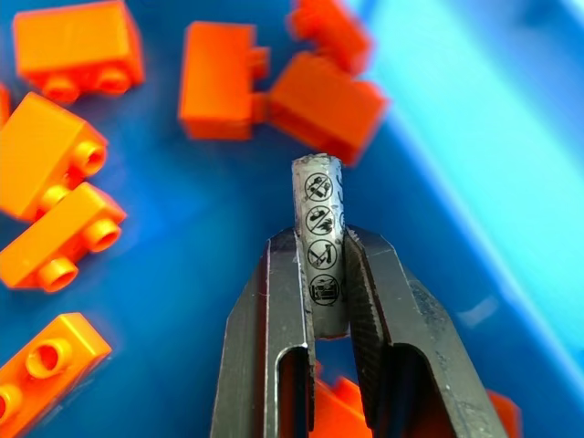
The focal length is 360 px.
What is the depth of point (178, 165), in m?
0.119
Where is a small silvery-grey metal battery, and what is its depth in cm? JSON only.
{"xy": [315, 172], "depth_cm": 9.5}
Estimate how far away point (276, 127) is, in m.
0.120
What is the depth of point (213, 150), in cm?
12.0
